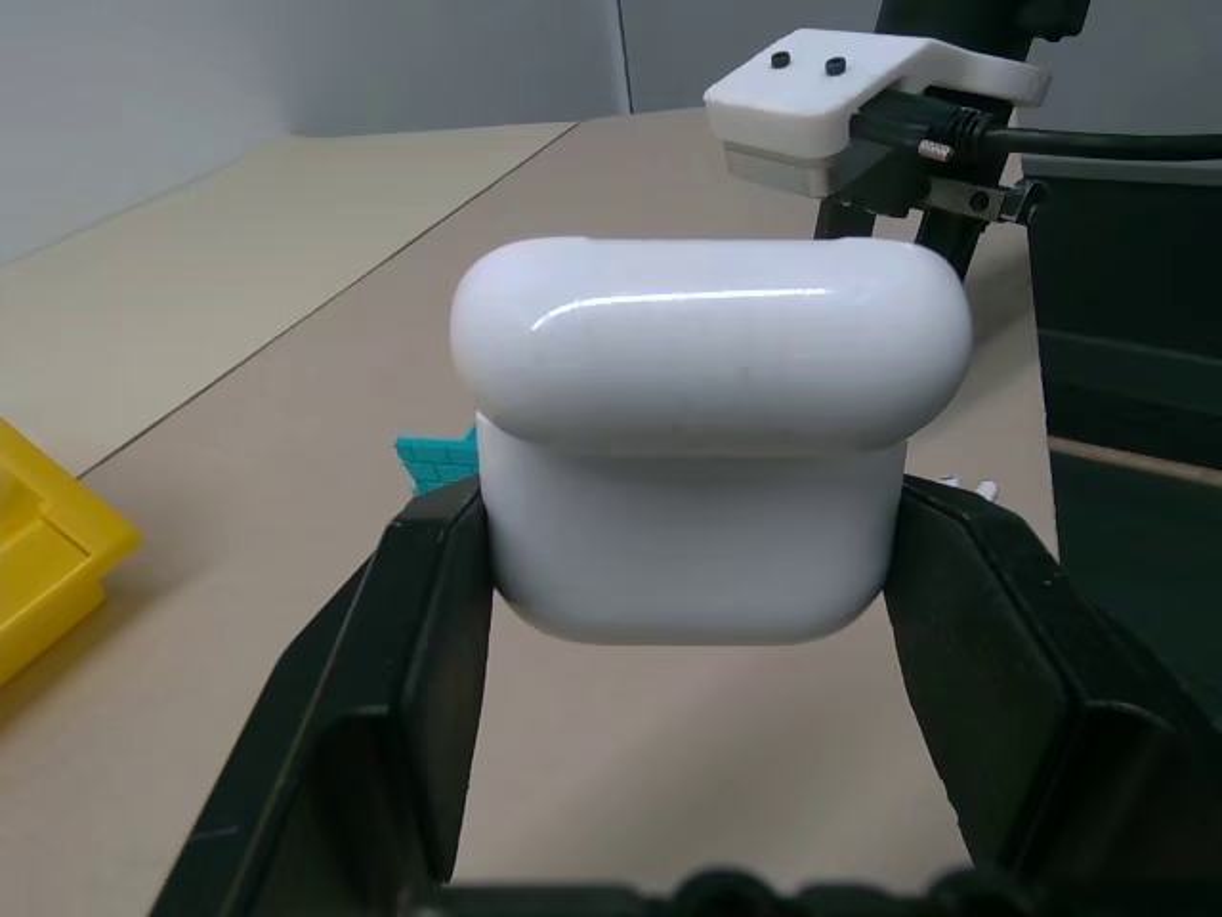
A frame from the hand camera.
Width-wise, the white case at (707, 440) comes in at 0.045 meters.
